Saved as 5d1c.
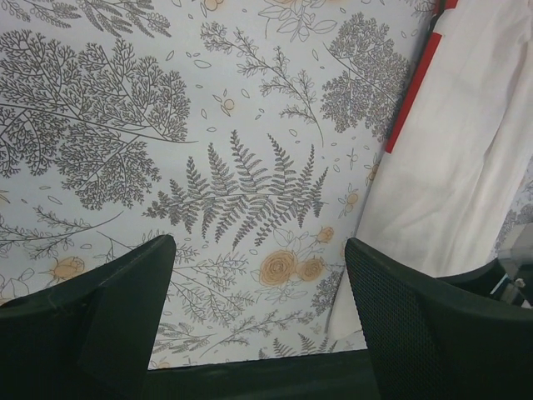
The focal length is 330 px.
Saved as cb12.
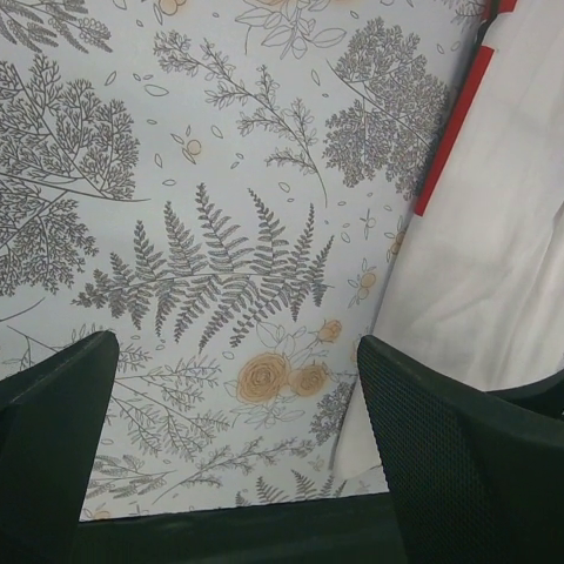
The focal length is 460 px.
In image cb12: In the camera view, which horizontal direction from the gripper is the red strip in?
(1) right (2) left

1

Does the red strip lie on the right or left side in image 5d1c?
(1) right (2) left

1

